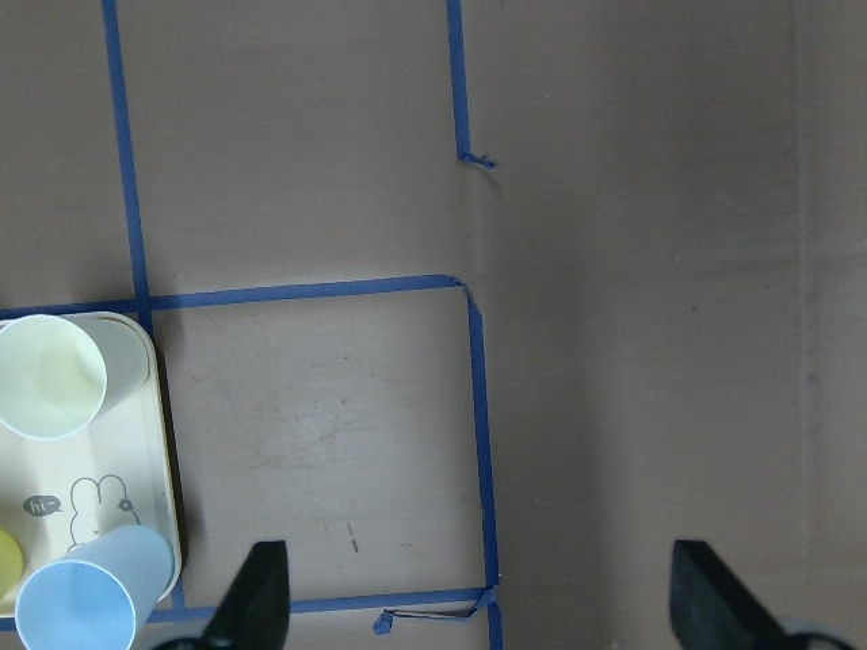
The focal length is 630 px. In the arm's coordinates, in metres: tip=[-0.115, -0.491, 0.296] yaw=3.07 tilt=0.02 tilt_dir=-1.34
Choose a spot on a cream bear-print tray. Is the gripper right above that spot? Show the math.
Cream bear-print tray: pixel (95, 481)
Spot straight below the gripper: (456, 369)
Offset right in the image: about -0.271 m
Offset up in the image: about -0.084 m
Image right, in the arm's axes = (cos(yaw), sin(yaw)) = (cos(3.07), sin(3.07)) = (-0.997, 0.072)
Image up, in the arm's axes = (-sin(yaw), cos(yaw)) = (-0.072, -0.997)
Move = offset right * image right + offset up * image up = -0.271 * (-0.997, 0.072) + (-0.084) * (-0.072, -0.997) = (0.276, 0.064) m
Target = tip + move = (-0.115, -0.491) + (0.276, 0.064) = (0.161, -0.427) m
Distance to move = sqrt(0.276^2 + 0.064^2) = 0.283 m
Lined up (within 0.02 m)? 0.283 >= 0.02, so no
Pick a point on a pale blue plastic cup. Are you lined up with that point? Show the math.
Pale blue plastic cup: pixel (91, 599)
Spot straight below the gripper: (456, 369)
Offset right in the image: about -0.262 m
Offset up in the image: about -0.160 m
Image right, in the arm's axes = (cos(yaw), sin(yaw)) = (cos(3.07), sin(3.07)) = (-0.997, 0.072)
Image up, in the arm's axes = (-sin(yaw), cos(yaw)) = (-0.072, -0.997)
Move = offset right * image right + offset up * image up = -0.262 * (-0.997, 0.072) + (-0.160) * (-0.072, -0.997) = (0.273, 0.141) m
Target = tip + move = (-0.115, -0.491) + (0.273, 0.141) = (0.158, -0.350) m
Distance to move = sqrt(0.273^2 + 0.141^2) = 0.307 m
Lined up (within 0.02 m)? 0.307 >= 0.02, so no
